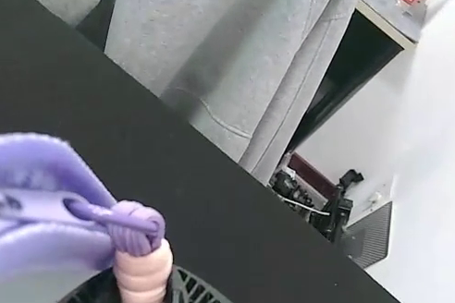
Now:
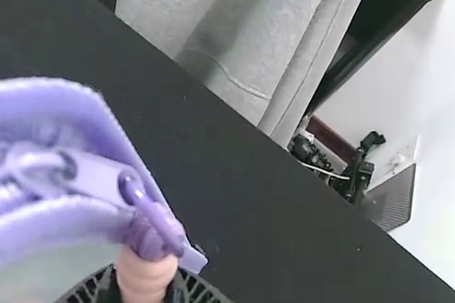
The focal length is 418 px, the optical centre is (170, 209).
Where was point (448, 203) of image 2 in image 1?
[424, 240]
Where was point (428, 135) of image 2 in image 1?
[404, 174]
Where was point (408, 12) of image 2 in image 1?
[383, 58]
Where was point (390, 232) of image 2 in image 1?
[368, 268]
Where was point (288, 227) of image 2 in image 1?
[267, 261]
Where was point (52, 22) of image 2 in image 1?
[44, 62]
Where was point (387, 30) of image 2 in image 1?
[363, 75]
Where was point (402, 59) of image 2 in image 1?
[378, 102]
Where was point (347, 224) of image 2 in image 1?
[322, 259]
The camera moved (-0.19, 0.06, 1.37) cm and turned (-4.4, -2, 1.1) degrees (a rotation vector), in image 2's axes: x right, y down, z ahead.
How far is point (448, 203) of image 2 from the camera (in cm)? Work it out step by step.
Same point in image 1: (424, 240)
Lens distortion: small
Corrected for the turn = (424, 240) rotated by (4.4, 2, -1.1) degrees = (444, 203)
Shift in x = 444 - 448 = -4 px, too small to triangulate
Depth ~ 99.8 cm
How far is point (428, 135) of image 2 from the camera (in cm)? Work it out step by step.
Same point in image 1: (404, 174)
Lens distortion: small
Corrected for the turn = (404, 174) rotated by (4.4, 2, -1.1) degrees = (425, 136)
Shift in x = 425 - 428 = -3 px, too small to triangulate
Depth ~ 129.0 cm
